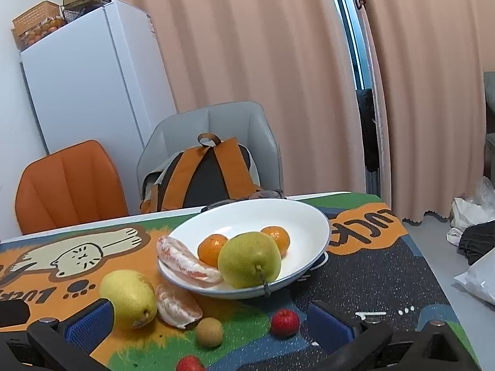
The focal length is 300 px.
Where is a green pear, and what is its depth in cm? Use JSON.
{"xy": [249, 260], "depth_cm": 26.1}
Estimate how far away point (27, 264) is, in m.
0.540
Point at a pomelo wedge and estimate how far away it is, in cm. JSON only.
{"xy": [188, 264], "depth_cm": 32.4}
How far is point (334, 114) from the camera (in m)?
1.370
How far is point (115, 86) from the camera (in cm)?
107.1
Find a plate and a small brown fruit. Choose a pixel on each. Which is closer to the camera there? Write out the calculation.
Plate: at (302, 221), depth ~ 37.5 cm
Small brown fruit: at (209, 331), depth ~ 25.7 cm
Depths: 25.7 < 37.5
Closer to the camera: small brown fruit
